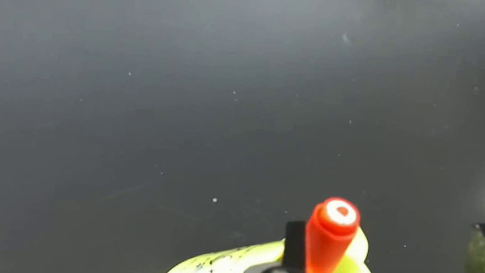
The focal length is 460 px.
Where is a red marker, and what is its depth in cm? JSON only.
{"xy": [332, 226], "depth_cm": 15.7}
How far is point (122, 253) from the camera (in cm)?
24.1
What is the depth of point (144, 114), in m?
0.262
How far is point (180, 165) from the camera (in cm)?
27.1
